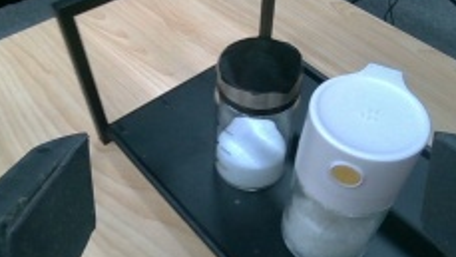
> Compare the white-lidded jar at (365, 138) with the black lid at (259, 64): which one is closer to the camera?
The white-lidded jar
